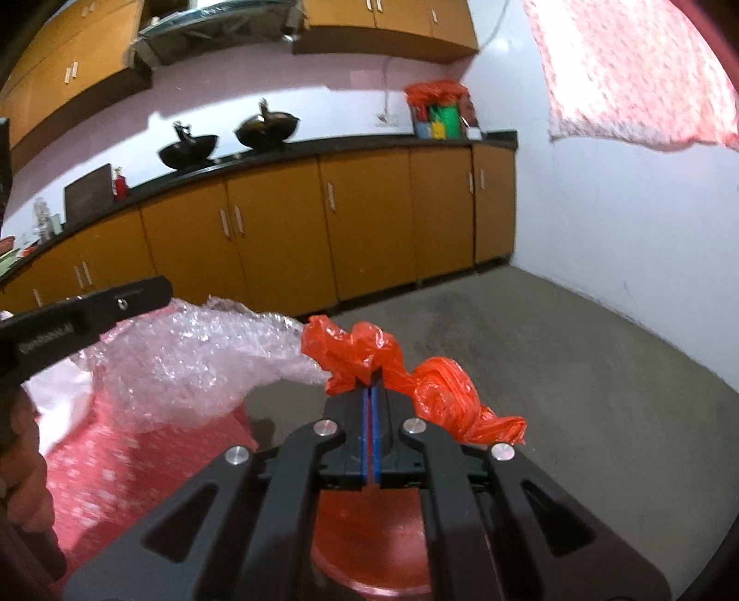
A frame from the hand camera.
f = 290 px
Question: Please tell me the depth of the red bin at pixel (370, 546) as seen from the camera. Measure in cm.
Answer: 36.3

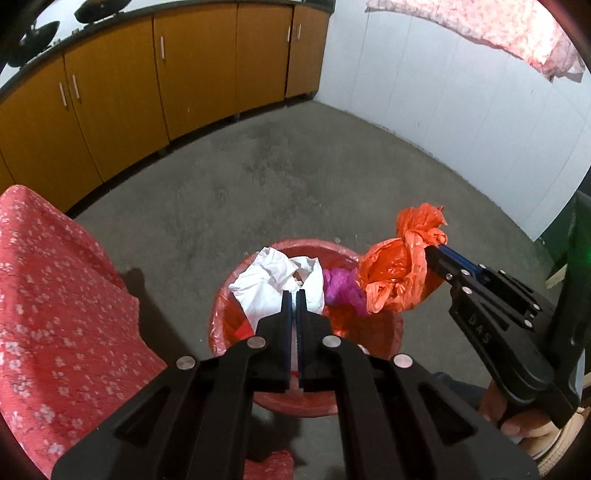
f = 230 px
Question: Please tell me the depth of the red bin at pixel (307, 404) as seen from the camera. Measure in cm.
Answer: 23.8

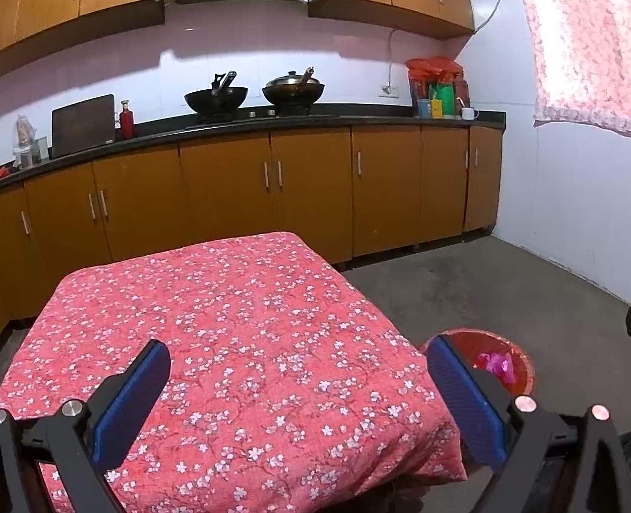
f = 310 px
Question: Please tell me the depth of the spot at (411, 386) as seen from the camera. Measure in cm.
Answer: 28.5

